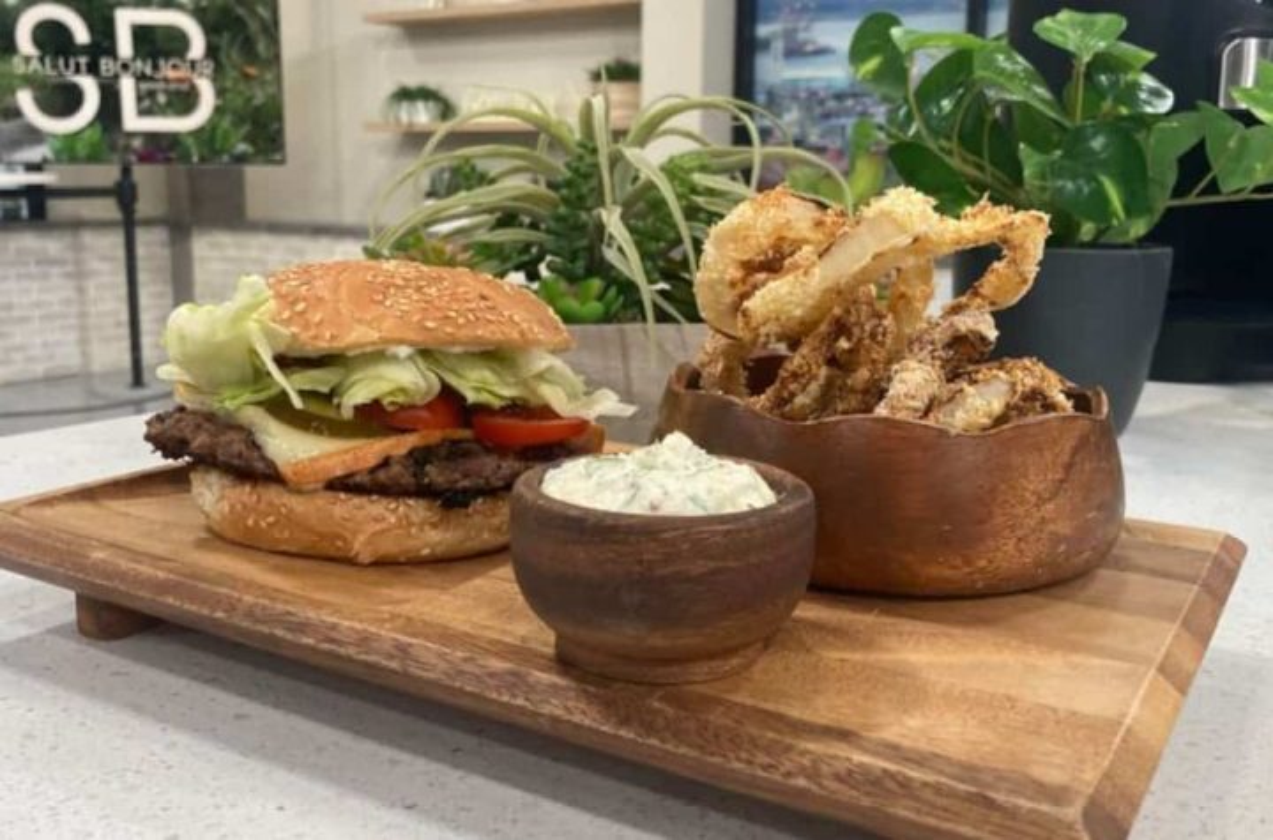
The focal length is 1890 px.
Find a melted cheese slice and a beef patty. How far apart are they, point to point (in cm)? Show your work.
Melted cheese slice: at (329, 450), depth ≈ 56.6 cm
Beef patty: at (386, 478), depth ≈ 56.3 cm
Difference in the image plane ≈ 1.9 cm
Depth difference = 56.6 - 56.3 = 0.3 cm
Straight-line distance = √(difference in the image plane² + depth difference²) = √(1.9² + 0.3²) = 1.9 cm
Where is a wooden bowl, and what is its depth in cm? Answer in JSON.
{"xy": [929, 490], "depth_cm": 48.5}
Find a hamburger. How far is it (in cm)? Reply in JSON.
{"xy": [372, 409], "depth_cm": 57.6}
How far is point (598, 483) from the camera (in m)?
0.455
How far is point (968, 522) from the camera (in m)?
0.488
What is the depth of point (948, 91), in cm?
73.6
